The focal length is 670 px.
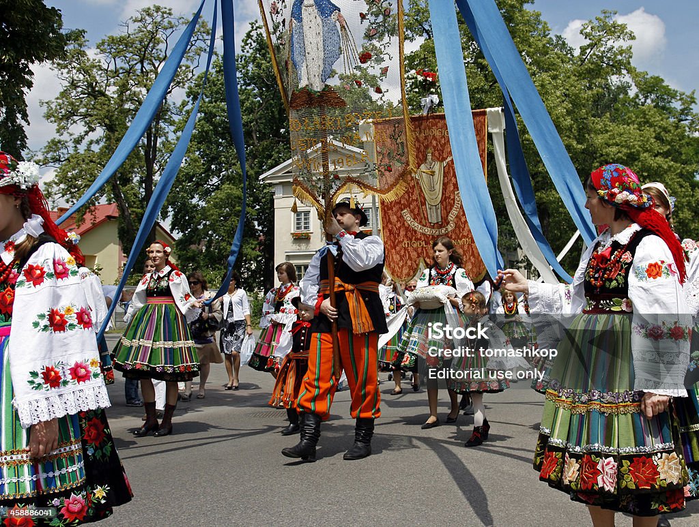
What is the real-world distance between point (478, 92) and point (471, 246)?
13.7 m

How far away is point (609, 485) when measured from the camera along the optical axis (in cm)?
296

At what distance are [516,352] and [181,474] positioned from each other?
5.34 m

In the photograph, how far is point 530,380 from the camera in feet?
32.4

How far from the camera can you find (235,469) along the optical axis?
5.33 metres

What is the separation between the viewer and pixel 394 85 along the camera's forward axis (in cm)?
567

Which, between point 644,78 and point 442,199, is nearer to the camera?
point 442,199

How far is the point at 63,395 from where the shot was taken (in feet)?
8.58

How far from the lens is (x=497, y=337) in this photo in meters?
8.30

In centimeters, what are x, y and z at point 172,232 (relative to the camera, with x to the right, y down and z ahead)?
(-959, -170, 3644)

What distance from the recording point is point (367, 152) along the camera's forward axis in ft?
18.4

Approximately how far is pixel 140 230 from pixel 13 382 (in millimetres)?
2930

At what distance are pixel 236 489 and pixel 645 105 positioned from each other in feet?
99.3

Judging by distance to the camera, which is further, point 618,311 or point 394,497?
point 394,497

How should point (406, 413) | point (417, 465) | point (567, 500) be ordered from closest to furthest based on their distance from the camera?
point (567, 500), point (417, 465), point (406, 413)

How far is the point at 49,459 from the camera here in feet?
8.57

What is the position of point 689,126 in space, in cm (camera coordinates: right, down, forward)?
(1643, -662, 3250)

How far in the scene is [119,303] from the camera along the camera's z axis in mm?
8039

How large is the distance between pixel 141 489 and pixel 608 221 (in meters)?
3.59

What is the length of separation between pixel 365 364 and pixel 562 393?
107 inches

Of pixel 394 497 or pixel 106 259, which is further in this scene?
pixel 106 259

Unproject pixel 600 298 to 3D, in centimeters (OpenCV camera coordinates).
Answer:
(122, 17, 328)

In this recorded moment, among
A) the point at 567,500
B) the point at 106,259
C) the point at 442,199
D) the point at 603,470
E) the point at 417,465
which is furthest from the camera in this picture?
the point at 106,259
